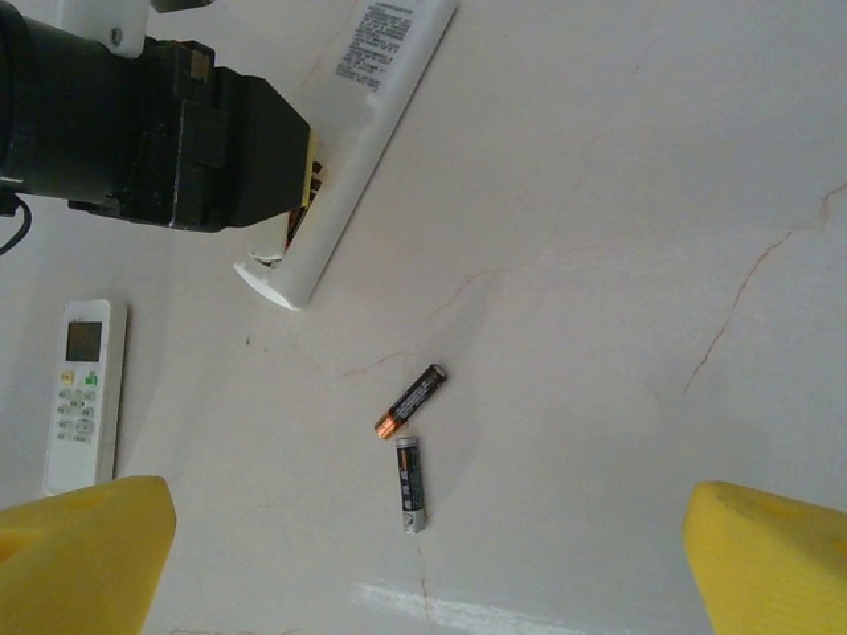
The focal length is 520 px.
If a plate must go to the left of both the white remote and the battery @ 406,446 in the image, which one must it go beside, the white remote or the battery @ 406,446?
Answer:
The white remote
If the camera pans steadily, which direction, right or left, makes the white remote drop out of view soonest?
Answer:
Right
